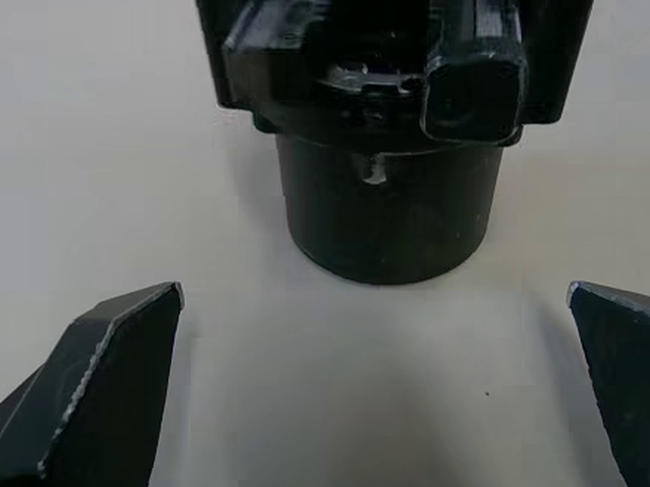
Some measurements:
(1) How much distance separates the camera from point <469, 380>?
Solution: 105 mm.
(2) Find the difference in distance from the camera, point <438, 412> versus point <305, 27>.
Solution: 28 mm.
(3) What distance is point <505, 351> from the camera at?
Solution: 109 mm.
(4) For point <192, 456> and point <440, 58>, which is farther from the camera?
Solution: Point <192, 456>.
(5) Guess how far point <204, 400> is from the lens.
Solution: 105 mm.
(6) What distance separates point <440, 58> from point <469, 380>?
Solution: 63 mm.
